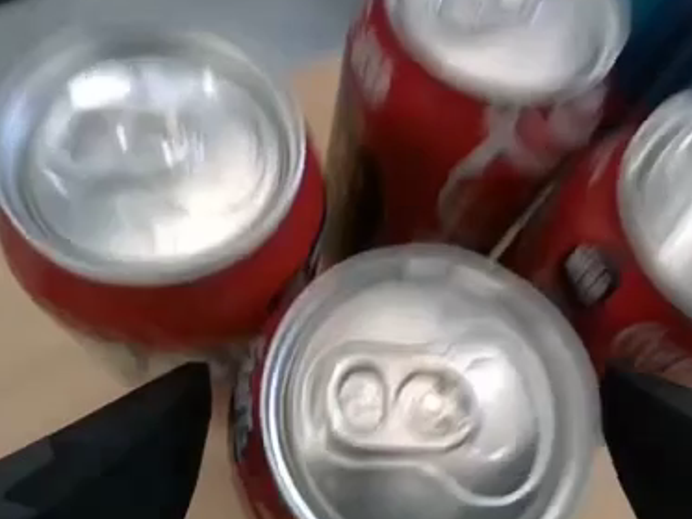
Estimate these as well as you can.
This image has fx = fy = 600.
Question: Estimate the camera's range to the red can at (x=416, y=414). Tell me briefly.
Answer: About 9.0 cm.

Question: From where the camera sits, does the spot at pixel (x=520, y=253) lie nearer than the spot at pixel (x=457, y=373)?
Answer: Nope.

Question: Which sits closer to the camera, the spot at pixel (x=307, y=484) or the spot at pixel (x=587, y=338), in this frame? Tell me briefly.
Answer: The spot at pixel (x=307, y=484) is nearer.

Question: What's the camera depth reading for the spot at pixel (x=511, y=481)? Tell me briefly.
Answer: About 8.9 cm.

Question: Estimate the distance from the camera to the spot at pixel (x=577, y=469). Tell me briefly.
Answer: It's about 9.0 cm away.

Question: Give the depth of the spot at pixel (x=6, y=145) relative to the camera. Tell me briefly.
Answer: Looks like 10.2 cm.

